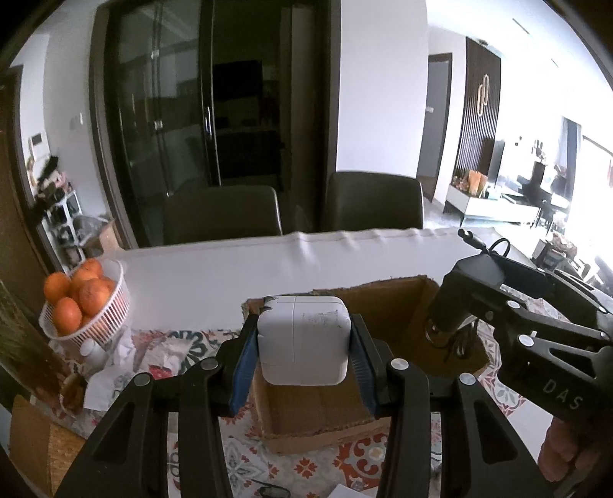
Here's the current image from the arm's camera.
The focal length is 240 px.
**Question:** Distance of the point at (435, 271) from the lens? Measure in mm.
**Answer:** 521 mm

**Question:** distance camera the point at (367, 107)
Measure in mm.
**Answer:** 1141 mm

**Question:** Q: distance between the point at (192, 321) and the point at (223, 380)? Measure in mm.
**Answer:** 384 mm

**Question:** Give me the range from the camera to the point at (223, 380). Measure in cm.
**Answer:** 7.1 cm

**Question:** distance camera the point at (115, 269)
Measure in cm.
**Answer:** 41.1 cm

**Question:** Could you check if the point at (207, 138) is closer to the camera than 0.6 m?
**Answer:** no

